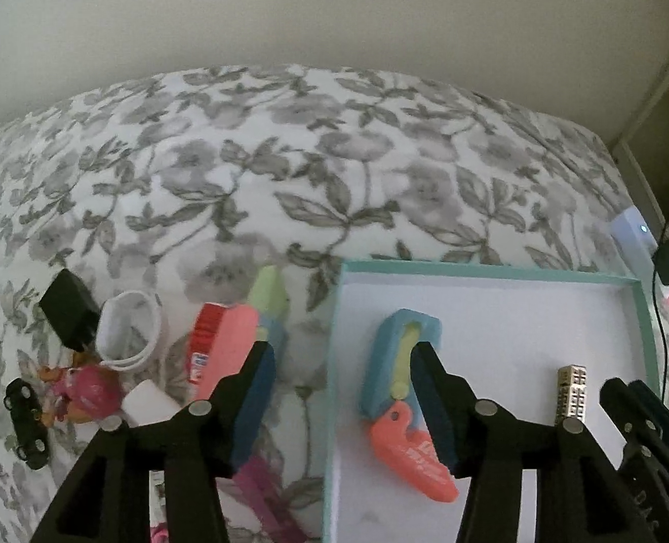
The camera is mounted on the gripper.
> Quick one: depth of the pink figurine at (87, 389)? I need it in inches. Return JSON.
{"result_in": 5.3}
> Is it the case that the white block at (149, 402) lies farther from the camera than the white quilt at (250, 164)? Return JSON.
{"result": false}
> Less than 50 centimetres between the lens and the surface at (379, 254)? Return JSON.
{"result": true}
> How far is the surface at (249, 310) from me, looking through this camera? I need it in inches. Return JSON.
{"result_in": 6.7}
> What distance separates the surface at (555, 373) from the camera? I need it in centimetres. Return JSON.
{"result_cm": 18.1}
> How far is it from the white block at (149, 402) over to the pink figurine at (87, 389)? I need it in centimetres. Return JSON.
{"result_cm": 5.1}
